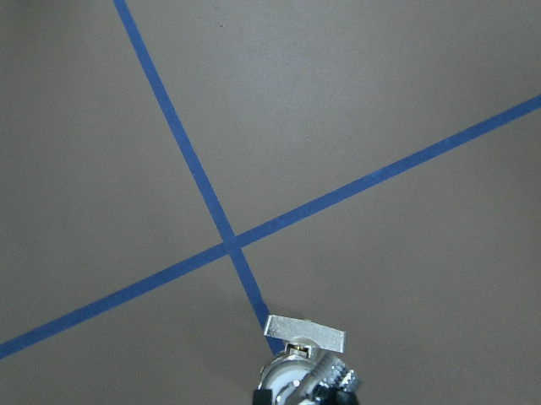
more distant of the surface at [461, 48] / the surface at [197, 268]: surface at [461, 48]
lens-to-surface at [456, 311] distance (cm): 28
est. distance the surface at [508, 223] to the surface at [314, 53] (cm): 21
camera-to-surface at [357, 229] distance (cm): 30
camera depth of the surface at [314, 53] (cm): 34
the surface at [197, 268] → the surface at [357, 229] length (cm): 12
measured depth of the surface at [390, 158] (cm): 31
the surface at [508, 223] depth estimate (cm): 30
